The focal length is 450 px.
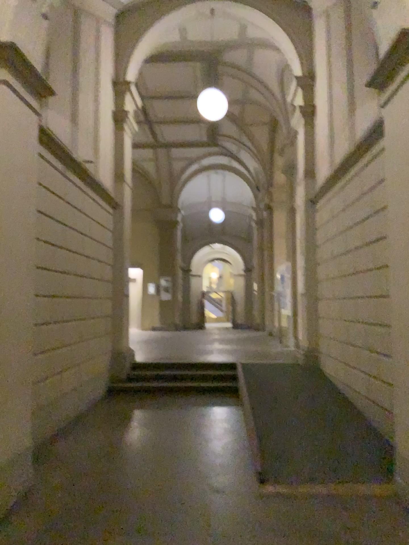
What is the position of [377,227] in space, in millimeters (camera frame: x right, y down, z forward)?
(1724, -386, 4523)

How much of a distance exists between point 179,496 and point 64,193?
3.24 metres

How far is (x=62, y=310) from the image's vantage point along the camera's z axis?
4.82 meters

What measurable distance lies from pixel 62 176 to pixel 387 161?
3.25 m

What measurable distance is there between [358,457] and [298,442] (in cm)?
56

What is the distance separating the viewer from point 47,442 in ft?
14.3

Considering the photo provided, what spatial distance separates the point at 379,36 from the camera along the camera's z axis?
349 centimetres

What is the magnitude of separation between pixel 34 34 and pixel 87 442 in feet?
11.8

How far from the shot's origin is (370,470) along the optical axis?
3.62 meters

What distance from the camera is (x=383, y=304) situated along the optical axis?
4.46 m

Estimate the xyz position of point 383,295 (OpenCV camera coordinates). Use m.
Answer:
(1.78, 0.29, 4.50)

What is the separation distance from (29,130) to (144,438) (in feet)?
10.0

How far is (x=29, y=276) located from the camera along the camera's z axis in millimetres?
3287

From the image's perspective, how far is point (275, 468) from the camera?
12.1 ft

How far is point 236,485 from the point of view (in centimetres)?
343

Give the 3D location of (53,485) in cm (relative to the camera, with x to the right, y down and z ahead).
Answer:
(-113, 164, 341)

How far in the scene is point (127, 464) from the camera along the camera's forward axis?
386 centimetres
